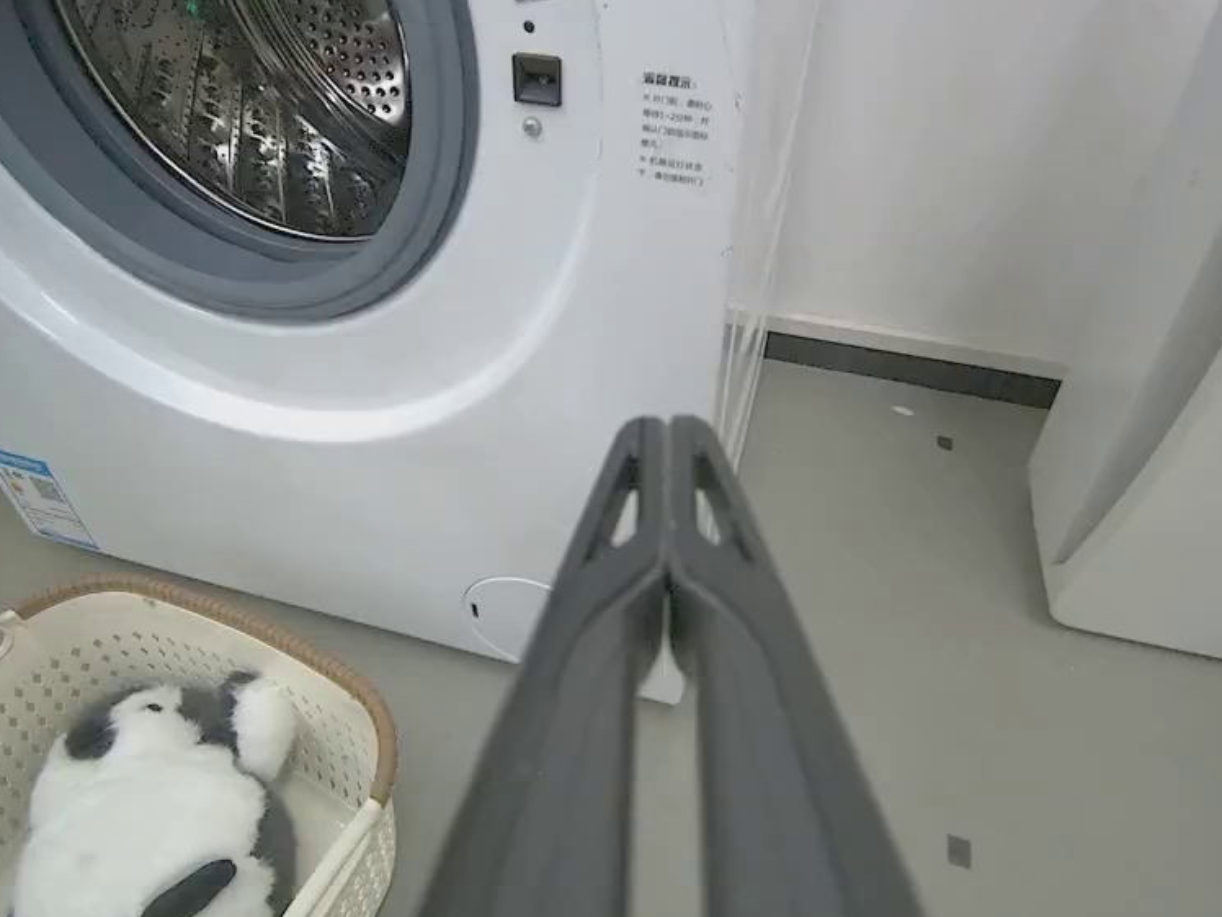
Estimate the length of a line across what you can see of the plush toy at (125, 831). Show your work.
Real size ≈ 14.7 cm
Edge pixels: (28, 830), (293, 833)
Size in pixels = sqrt((293 - 28)^2 + (833 - 830)^2) = 265 px
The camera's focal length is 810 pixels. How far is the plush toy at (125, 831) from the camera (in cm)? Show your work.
Depth = focal length * real size / size in pixels = 810 * 14.7 / 265 = 44.9 cm
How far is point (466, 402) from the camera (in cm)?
47.6
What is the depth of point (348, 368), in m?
0.51
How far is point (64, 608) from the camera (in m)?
0.53
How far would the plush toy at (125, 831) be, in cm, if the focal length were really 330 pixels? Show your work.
Depth = focal length * real size / size in pixels = 330 * 14.7 / 265 = 18.3 cm
